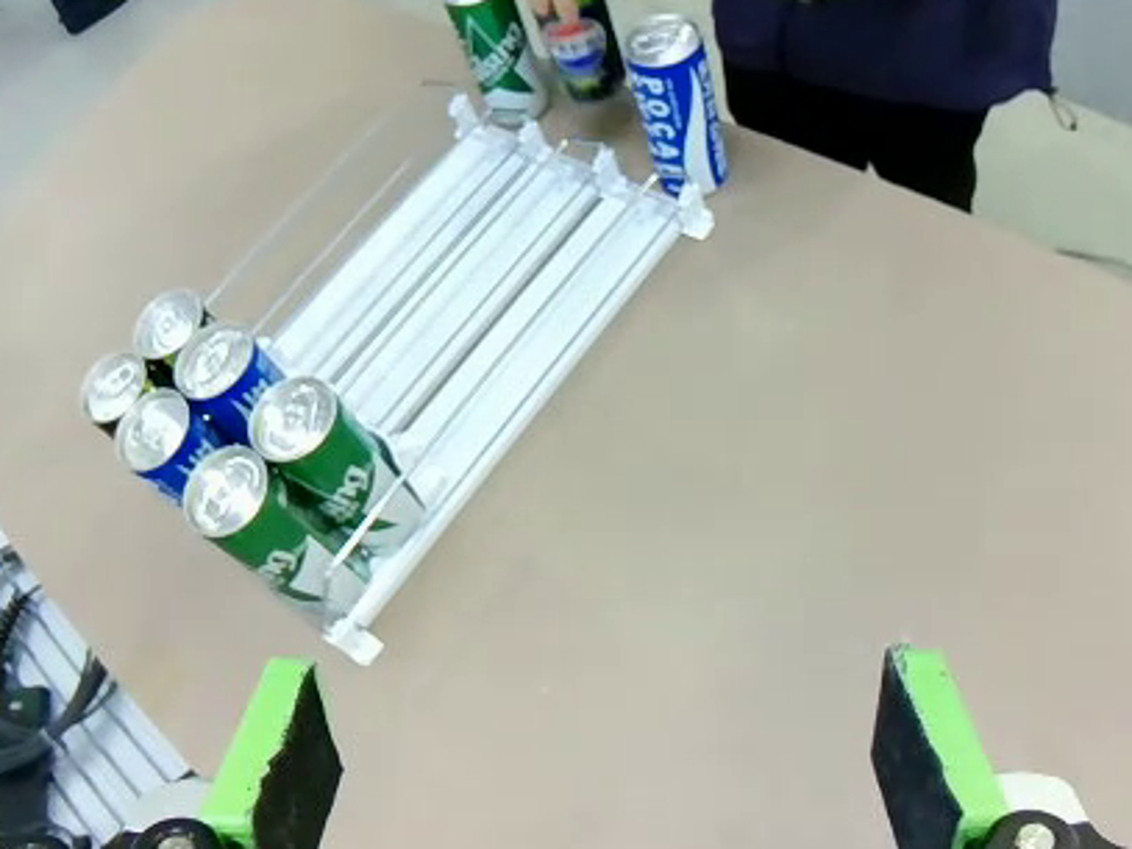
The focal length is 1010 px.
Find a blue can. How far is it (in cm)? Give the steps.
Pixel: (666, 51)
Edge pixels: (641, 114), (713, 96)
Apparent span = √((713 − 641)² + (114 − 96)²) = 74 px
Physical span ≈ 5.0 cm
Depth = focal length × physical span ÷ apparent span = 1010 × 5.0 ÷ 74 = 68.2 cm
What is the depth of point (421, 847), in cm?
51.3
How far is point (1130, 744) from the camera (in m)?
0.463
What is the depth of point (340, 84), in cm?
88.2
